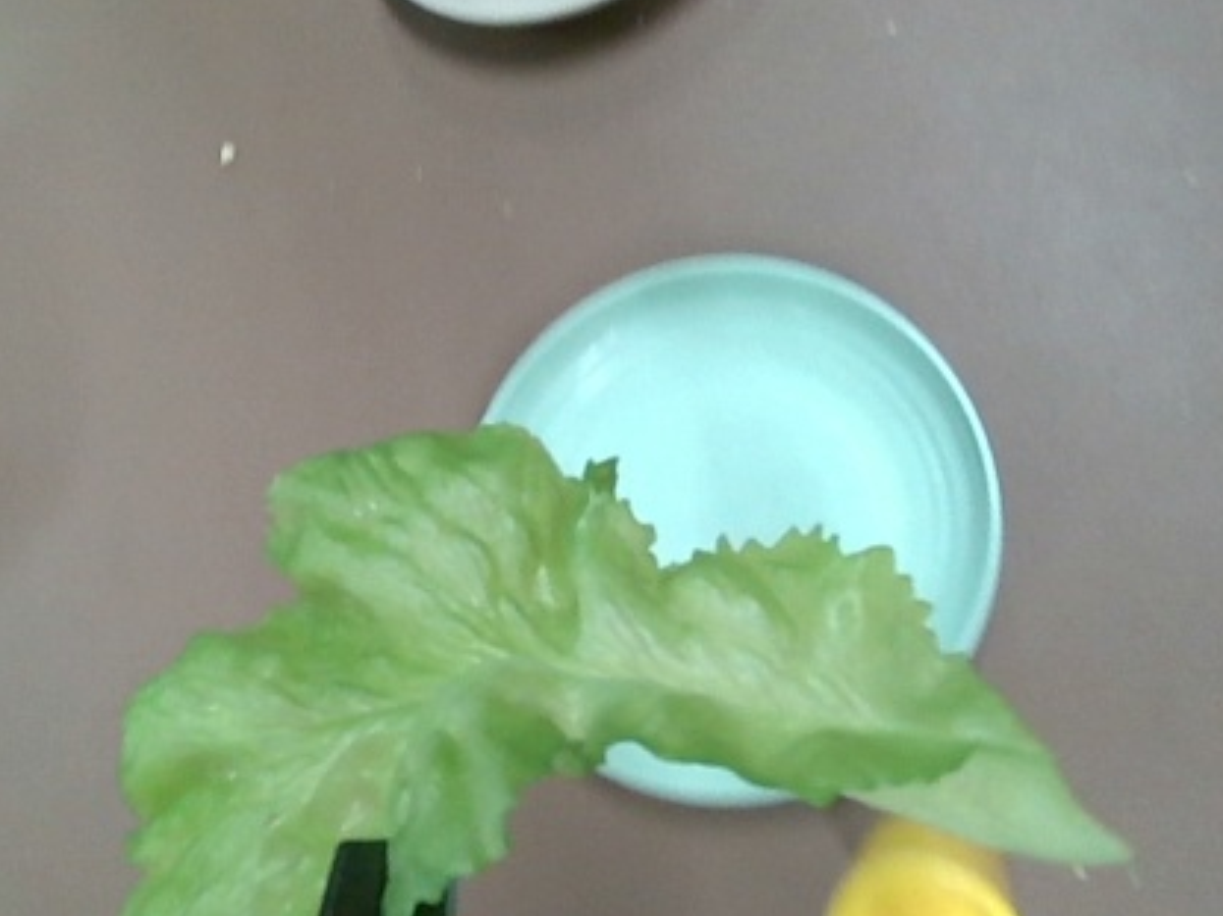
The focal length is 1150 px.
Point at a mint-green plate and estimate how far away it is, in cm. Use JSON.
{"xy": [767, 404], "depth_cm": 43.4}
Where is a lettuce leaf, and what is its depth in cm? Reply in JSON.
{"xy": [484, 628], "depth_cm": 17.8}
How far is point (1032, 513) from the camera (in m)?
0.400
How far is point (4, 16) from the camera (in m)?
0.634
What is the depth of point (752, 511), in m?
0.432
